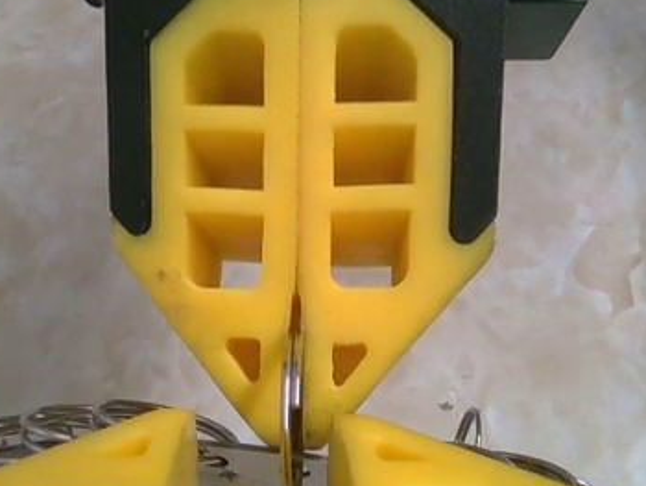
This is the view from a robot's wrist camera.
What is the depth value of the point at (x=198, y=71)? 9.7cm.
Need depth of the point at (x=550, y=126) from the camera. 39.8cm.
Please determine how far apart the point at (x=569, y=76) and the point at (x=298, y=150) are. 36.9cm.
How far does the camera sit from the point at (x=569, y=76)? 42.4cm.
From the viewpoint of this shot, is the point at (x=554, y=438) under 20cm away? No.
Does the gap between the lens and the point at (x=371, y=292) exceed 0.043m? Yes.
